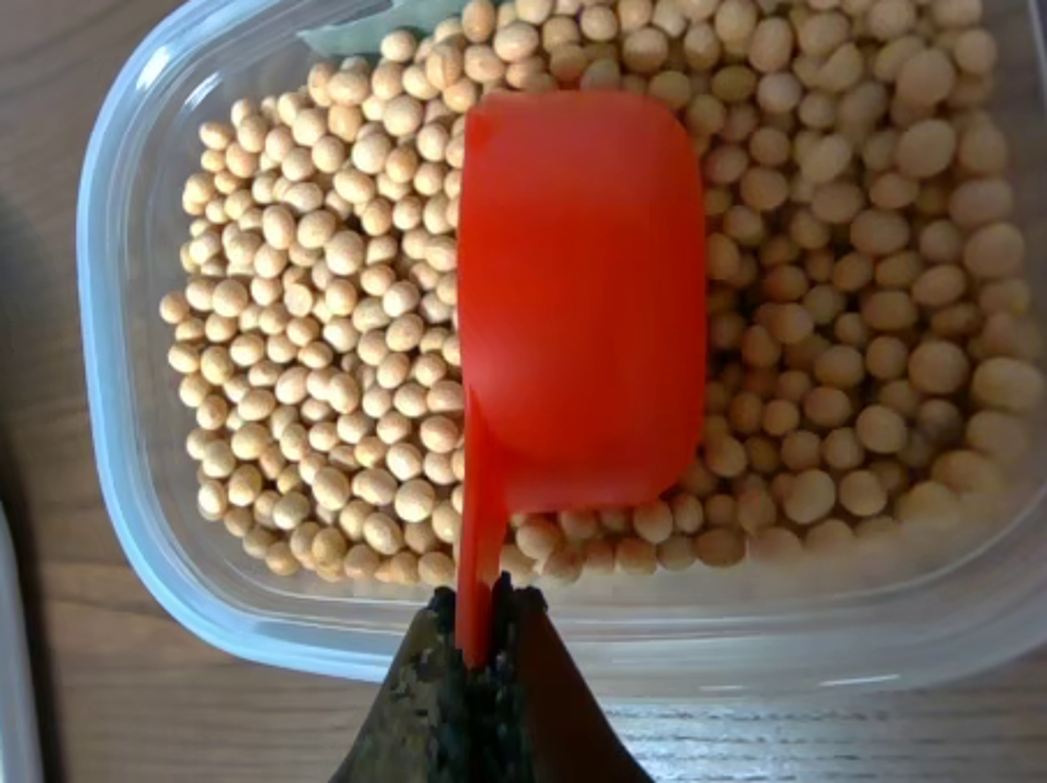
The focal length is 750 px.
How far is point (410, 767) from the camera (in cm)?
6.4
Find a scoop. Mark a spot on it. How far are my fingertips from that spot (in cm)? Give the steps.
Where the fingertips would meet: pixel (455, 671), depth ≈ 9.5 cm
Scoop: pixel (581, 192), depth ≈ 8.8 cm
Forward = object depth - fingertip depth = 8.8 - 9.5 = -0.7 cm
Right of the fingertips ≈ 1.5 cm
Down from the fingertips ≈ -5.9 cm
Distance = √(forward² + right² + down²) = √((-0.7)² + 1.5² + (-5.9)²) = 6.1 cm
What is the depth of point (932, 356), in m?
0.093
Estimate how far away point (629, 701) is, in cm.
16.8
